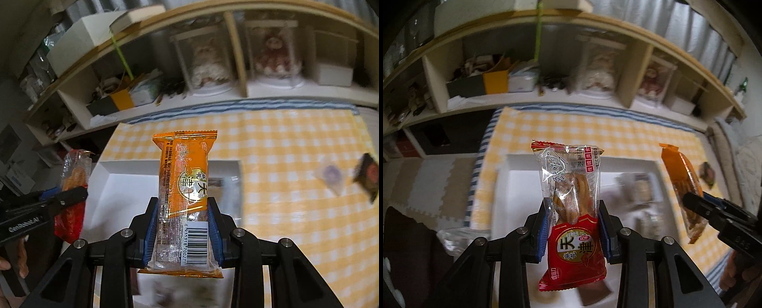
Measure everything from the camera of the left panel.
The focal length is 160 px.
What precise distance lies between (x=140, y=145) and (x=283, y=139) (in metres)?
0.334

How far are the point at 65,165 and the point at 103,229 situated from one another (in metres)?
0.161

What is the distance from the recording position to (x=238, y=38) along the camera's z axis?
290 mm

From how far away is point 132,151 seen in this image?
392mm

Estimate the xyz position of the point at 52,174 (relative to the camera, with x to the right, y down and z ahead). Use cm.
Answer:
(-111.7, 15.7, 97.0)

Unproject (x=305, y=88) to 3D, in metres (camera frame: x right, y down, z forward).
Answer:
(0.345, -0.197, 0.364)

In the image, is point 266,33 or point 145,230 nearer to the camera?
point 145,230

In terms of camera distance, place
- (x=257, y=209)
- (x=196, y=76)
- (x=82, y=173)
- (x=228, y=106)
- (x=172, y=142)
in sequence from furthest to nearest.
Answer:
(x=196, y=76)
(x=228, y=106)
(x=257, y=209)
(x=82, y=173)
(x=172, y=142)

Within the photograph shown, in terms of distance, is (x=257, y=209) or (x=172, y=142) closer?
(x=172, y=142)

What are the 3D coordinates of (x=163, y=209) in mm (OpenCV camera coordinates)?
(-18, 38, 107)

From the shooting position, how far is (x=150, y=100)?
543 millimetres

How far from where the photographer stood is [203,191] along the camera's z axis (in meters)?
0.113

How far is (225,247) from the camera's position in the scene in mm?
69

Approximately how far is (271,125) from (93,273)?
0.364 m

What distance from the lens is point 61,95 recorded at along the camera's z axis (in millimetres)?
489

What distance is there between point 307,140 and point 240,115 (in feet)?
0.529

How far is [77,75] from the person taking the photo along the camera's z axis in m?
0.549

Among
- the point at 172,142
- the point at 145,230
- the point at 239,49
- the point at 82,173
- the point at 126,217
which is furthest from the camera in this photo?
the point at 239,49

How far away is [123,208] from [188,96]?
374mm

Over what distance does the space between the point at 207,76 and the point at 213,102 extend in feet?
0.291

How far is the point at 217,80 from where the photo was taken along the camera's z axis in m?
0.445

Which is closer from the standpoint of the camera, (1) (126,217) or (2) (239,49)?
(1) (126,217)

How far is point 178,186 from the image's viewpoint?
116mm
